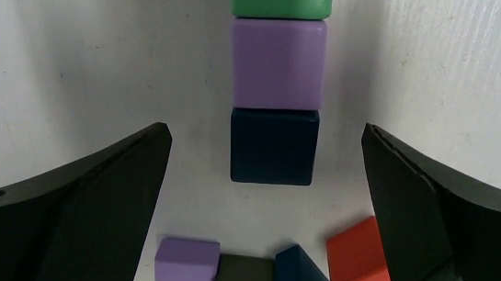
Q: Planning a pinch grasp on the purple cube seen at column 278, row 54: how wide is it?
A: About 28 mm across.
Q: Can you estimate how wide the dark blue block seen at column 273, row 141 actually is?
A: I'd estimate 29 mm.
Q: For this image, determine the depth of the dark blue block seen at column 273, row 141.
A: I'd say 124 mm.
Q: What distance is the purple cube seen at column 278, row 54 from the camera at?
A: The purple cube seen at column 278, row 54 sits about 111 mm away.
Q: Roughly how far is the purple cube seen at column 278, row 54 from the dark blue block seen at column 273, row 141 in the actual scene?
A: Looks like 31 mm.
